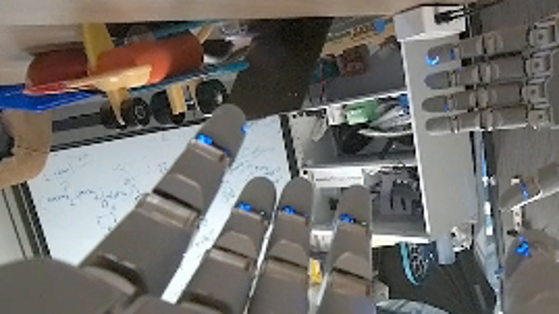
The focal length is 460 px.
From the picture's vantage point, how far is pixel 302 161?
234.9 centimetres

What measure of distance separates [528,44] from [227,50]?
69.9 cm

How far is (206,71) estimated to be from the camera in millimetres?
768

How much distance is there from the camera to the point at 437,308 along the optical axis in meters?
2.30

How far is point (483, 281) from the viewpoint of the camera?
1.99m

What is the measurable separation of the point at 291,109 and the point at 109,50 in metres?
0.27

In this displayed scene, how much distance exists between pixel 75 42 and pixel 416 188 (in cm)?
143.0

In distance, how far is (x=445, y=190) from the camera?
1809 millimetres

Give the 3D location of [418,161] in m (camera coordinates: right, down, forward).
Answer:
(0.541, 0.014, 1.716)

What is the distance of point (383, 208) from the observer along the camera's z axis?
6.964 feet

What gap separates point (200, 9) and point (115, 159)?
1447 mm

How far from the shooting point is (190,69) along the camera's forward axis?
0.80 meters

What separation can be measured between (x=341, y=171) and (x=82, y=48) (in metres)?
1.44

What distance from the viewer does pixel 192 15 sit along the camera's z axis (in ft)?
2.06

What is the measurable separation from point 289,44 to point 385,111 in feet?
3.84

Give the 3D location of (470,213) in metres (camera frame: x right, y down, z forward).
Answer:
(0.848, 0.226, 1.906)

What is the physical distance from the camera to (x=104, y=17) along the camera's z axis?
0.57 m

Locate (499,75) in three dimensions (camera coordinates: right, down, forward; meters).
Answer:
(0.196, -0.067, 0.390)
